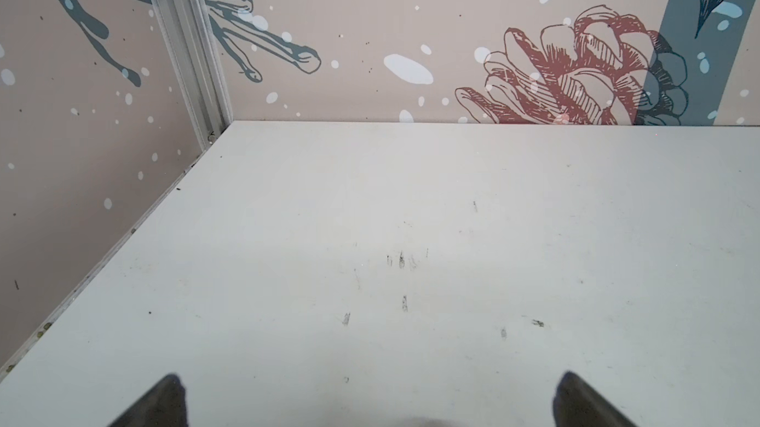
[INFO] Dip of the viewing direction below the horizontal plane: 40°
